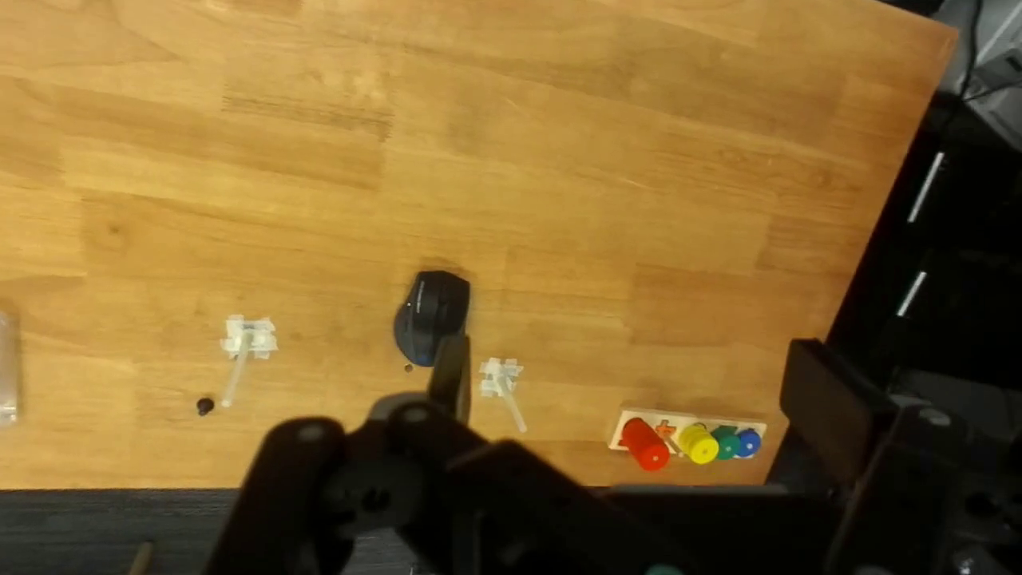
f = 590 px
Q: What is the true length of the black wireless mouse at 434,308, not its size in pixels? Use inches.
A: 3.9
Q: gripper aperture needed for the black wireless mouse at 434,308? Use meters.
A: 0.063
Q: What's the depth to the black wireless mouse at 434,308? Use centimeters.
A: 56.4
